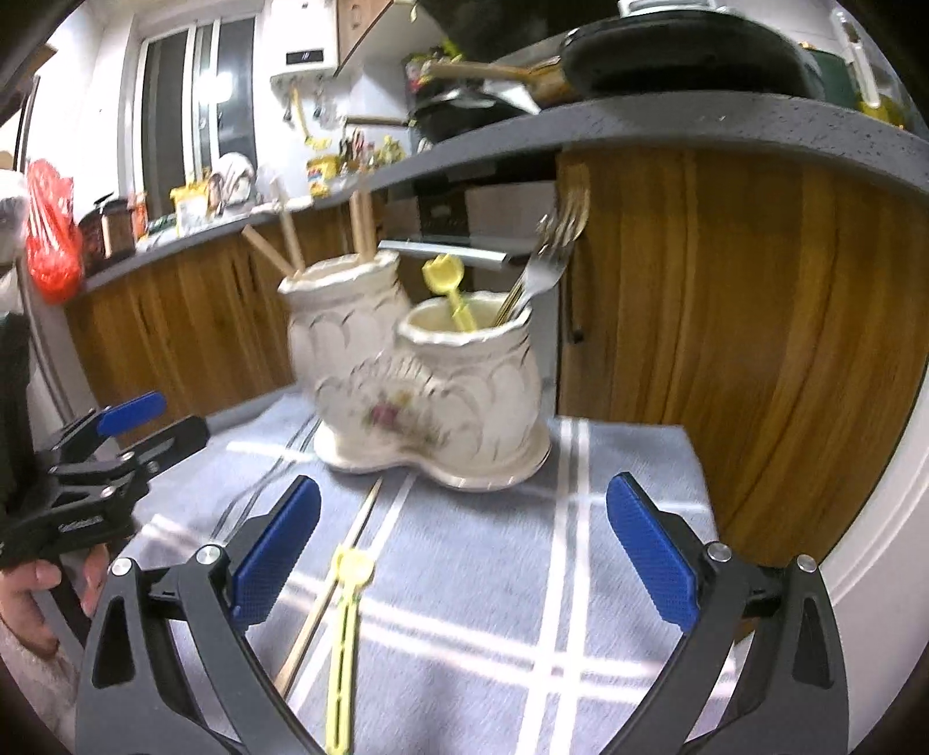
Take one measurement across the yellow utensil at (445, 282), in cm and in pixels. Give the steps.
Actual size ≈ 4.9 cm
Endpoints: (439, 255), (455, 324)
Size in the image = √((455 - 439)² + (324 - 255)²) = 71 px
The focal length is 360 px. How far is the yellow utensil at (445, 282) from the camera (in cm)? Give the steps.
Depth = focal length × actual size / size in the image = 360 × 4.9 / 71 = 24.8 cm
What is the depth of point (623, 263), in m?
0.340
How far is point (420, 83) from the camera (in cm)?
110.5
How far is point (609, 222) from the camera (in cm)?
33.6
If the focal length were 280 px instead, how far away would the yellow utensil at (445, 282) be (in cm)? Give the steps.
Depth = focal length × actual size / size in the image = 280 × 4.9 / 71 = 19.3 cm
